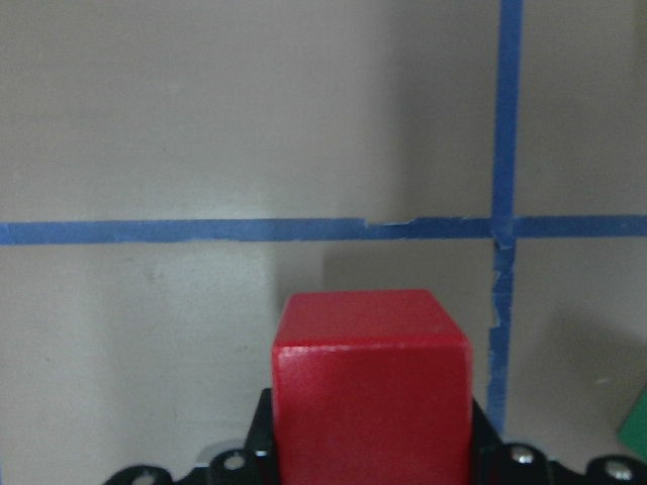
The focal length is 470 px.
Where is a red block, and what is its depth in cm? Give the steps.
Pixel: (371, 366)
Endpoints: (274, 387), (470, 387)
Apparent span = 470 - 274 = 196 px
Physical span ≈ 4.7 cm
Depth = focal length * physical span / apparent span = 470 * 4.7 / 196 = 11.3 cm
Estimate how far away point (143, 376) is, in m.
0.218
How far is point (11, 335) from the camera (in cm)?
21.4
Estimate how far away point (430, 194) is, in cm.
21.0
